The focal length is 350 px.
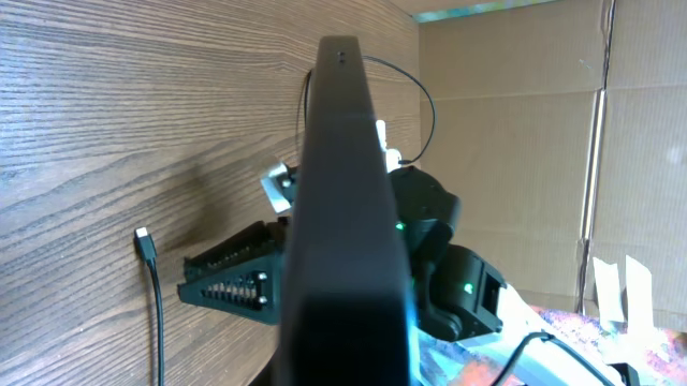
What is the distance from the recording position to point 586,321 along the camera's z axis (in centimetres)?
95.5

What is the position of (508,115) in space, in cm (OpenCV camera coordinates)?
(43.4, -20.8, 92.1)

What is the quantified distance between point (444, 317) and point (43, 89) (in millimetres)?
349

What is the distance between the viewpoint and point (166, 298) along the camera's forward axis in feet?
1.053

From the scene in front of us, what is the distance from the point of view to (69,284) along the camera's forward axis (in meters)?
0.250

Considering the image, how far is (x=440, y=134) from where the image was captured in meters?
1.017

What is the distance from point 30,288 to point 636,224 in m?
1.111

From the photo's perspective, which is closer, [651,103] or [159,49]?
[159,49]

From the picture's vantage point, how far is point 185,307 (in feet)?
1.113

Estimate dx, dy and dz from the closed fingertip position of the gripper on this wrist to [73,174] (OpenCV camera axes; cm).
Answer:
(-19.5, -4.8, 15.4)

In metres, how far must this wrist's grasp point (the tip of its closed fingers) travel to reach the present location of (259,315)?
0.210

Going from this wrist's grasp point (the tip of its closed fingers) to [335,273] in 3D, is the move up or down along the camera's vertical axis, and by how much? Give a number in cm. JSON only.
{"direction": "up", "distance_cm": 2.3}

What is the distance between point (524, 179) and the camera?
36.95 inches

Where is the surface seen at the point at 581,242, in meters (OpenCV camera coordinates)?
(0.622, 0.129, 0.910)

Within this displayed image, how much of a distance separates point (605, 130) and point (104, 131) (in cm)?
99.4

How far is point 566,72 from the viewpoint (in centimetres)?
83.9

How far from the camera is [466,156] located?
39.25 inches

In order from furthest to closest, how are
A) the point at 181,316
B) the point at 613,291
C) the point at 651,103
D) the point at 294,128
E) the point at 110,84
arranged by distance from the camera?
1. the point at 613,291
2. the point at 651,103
3. the point at 294,128
4. the point at 181,316
5. the point at 110,84

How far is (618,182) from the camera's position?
0.842 metres

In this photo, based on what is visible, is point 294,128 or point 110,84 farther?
point 294,128

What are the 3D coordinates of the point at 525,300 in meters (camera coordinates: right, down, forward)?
(0.527, 0.312, 1.011)

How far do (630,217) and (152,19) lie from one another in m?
1.047

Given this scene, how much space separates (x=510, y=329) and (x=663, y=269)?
32.24 inches

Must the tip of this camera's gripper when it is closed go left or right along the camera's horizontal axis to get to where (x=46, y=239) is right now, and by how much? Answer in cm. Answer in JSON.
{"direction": "left", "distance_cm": 20.4}

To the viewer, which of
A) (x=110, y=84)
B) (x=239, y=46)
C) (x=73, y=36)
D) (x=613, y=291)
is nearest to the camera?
(x=73, y=36)

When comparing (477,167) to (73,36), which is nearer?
(73,36)

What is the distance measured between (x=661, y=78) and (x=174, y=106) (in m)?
0.979
